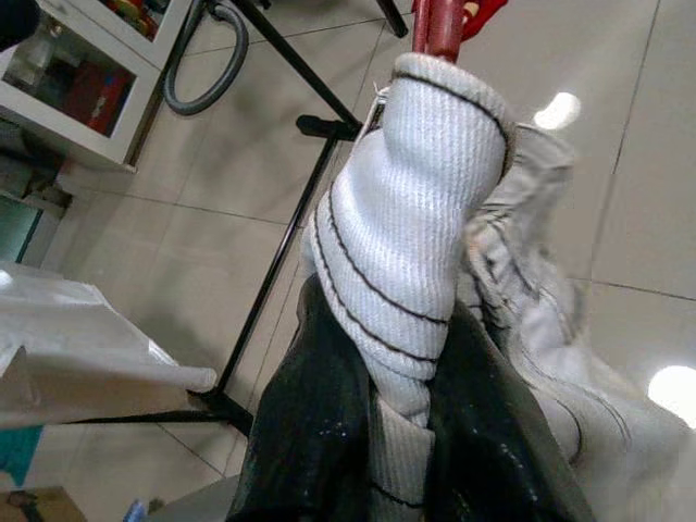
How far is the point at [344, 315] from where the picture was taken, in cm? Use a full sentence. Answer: The point at [344, 315] has a depth from the camera of 6.4 centimeters.
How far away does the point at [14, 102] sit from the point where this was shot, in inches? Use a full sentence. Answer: Looking through the camera, the point at [14, 102] is about 44.7 inches away.
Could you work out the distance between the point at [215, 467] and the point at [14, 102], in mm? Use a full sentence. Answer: The segment joining the point at [215, 467] and the point at [14, 102] has a length of 1057 millimeters.
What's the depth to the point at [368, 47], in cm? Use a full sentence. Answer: The z-distance from the camera to the point at [368, 47] is 100.6 centimeters.
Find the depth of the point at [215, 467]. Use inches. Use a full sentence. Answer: Relative to the camera, the point at [215, 467] sits at a depth of 36.3 inches.
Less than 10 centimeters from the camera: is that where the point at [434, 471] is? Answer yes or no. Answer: Yes.
